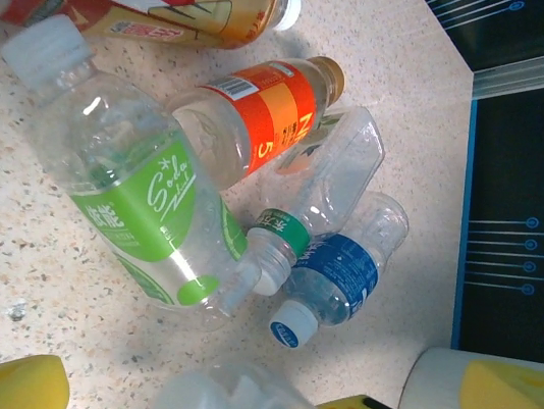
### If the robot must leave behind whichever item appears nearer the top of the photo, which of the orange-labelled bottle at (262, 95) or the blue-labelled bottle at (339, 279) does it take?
the blue-labelled bottle

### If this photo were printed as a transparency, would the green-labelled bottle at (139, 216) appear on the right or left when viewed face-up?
left

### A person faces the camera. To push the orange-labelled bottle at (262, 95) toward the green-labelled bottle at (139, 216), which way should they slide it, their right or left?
right

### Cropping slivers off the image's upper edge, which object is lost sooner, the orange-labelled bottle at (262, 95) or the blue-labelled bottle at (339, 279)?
the orange-labelled bottle

